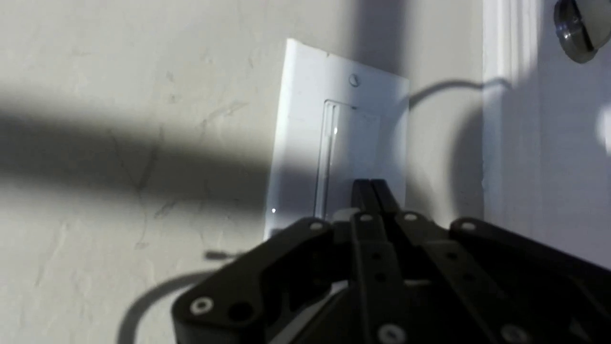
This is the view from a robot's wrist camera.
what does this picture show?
a black robot gripper in front of a white rocker-style light switch on a wall, next to white trim.
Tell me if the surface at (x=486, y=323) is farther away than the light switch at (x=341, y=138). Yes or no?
no
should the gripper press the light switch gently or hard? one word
gently
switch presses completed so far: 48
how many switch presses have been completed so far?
48 presses
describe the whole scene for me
a black gripper is reaching up toward a white light switch plate on a pale, scuffed wall. there's white trim and what looks like a door on the right, with a shiny round metal knob near the top corner. dark shadows fall across the wall and the plate.
